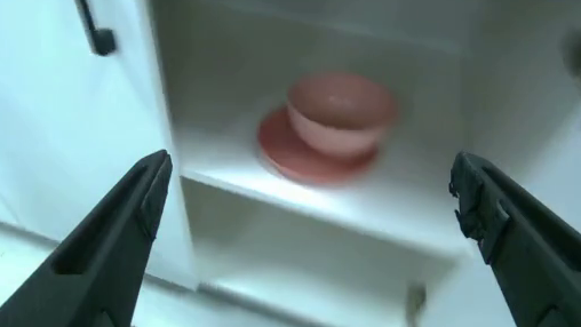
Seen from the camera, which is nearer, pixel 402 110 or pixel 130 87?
pixel 130 87

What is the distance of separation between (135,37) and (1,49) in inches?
7.27

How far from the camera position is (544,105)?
337 millimetres

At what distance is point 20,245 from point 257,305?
556mm

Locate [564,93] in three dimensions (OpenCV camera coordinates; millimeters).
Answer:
(227, -58, 309)

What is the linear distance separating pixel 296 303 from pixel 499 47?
0.509 meters

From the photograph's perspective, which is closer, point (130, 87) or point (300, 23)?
point (130, 87)

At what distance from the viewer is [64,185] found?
1.832ft

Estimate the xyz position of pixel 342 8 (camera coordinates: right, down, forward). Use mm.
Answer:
(105, -318, 767)

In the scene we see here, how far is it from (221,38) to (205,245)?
1.295 ft

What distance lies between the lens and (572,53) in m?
0.298

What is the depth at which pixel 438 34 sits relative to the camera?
74.5 centimetres

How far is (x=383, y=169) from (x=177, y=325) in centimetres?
51.6

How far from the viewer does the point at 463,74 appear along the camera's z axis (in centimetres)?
66.2

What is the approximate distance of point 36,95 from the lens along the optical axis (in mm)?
432

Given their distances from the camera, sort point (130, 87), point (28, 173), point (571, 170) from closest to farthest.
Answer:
point (571, 170), point (130, 87), point (28, 173)

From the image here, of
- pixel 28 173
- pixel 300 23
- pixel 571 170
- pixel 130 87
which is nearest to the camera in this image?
pixel 571 170

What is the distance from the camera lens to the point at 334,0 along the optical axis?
0.762 meters

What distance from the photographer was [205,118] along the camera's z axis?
1.802 feet

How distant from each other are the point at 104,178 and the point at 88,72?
0.598ft

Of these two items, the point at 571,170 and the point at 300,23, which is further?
the point at 300,23

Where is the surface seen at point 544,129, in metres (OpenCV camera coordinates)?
(0.222, -0.029, 0.325)

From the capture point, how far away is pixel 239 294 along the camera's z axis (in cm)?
64.9
